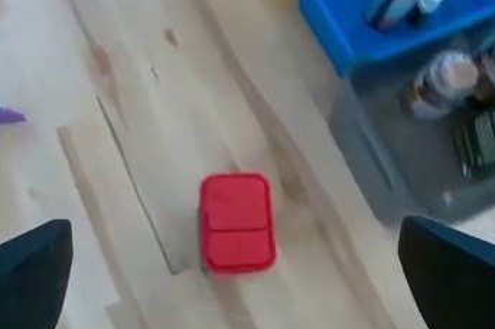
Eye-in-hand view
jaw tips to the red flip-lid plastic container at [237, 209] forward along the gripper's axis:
7.2 inches.
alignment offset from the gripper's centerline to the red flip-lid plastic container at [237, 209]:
0.4 inches to the right, 3.2 inches down.
